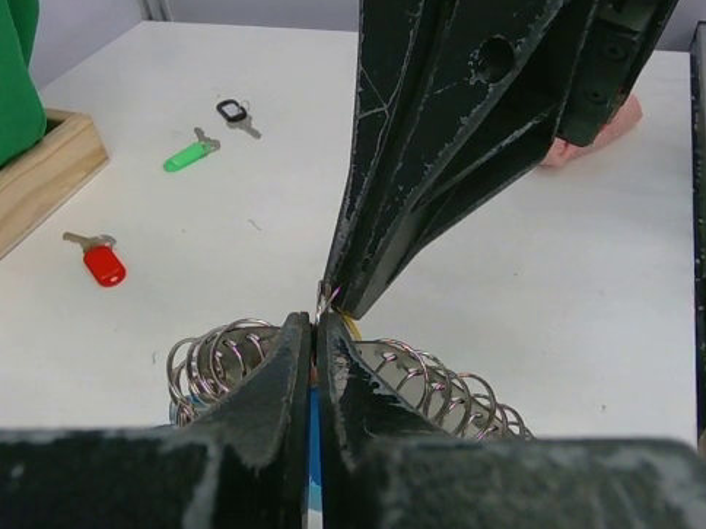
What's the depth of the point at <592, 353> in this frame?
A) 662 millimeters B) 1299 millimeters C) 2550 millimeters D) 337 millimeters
D) 337 millimeters
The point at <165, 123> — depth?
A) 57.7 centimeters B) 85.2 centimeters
A) 57.7 centimeters
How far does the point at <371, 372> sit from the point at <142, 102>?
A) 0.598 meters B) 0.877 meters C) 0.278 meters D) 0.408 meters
A) 0.598 meters
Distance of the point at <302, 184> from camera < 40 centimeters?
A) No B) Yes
A) No
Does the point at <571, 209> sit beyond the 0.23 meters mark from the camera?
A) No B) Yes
B) Yes
